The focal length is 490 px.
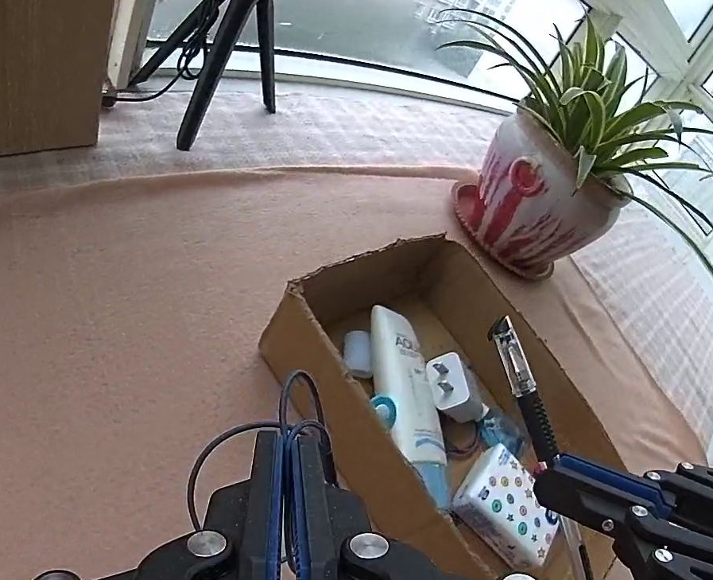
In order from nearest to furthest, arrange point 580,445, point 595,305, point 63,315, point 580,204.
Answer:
point 63,315 → point 580,445 → point 580,204 → point 595,305

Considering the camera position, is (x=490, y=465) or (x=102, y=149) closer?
(x=490, y=465)

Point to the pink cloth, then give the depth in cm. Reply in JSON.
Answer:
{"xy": [29, 332], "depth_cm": 24.5}

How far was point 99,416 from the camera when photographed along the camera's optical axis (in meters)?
0.239

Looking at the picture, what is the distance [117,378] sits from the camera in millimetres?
259

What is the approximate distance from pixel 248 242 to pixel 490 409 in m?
0.230

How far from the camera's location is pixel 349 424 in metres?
0.267

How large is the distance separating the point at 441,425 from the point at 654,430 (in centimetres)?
35.0

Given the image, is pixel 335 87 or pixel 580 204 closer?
pixel 580 204

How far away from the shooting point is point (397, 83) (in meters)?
0.738

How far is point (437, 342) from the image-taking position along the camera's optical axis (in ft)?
1.306

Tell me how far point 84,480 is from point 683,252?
137.1cm

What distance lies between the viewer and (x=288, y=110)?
55.3 cm

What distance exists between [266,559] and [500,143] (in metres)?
0.491

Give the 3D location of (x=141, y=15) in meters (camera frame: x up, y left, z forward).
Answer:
(0.277, 0.201, 0.397)

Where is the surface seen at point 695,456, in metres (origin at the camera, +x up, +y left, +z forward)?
(-0.212, -0.473, 0.521)

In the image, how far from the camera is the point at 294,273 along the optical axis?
14.96 inches

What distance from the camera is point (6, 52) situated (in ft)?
0.869
